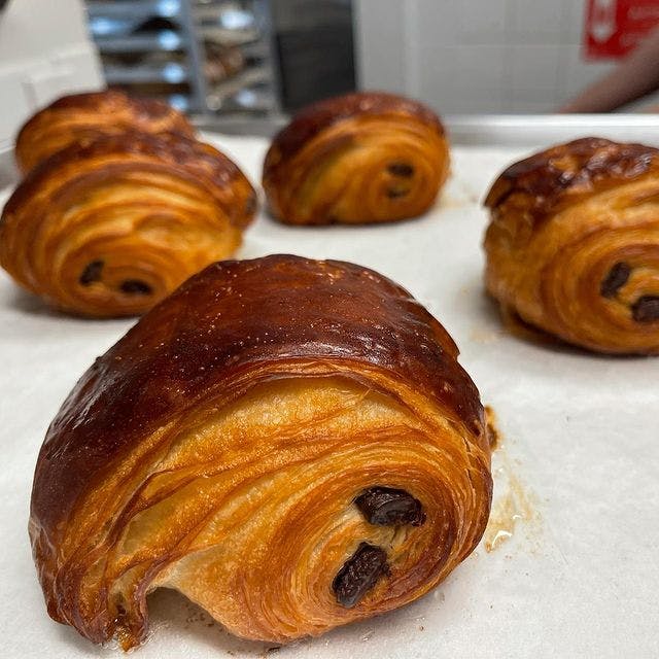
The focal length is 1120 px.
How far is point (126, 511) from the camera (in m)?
0.208
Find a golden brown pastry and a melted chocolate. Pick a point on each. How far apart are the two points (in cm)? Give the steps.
Golden brown pastry: at (262, 456), depth ≈ 20.7 cm
Melted chocolate: at (390, 507), depth ≈ 21.1 cm
Gap across the image ≈ 2.6 cm
Depth gap = 21.1 - 20.7 = 0.4 cm
Distance = √(gap across the image² + depth gap²) = √(2.6² + 0.4²) = 2.6 cm
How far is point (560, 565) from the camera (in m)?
0.235
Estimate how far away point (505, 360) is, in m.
0.307
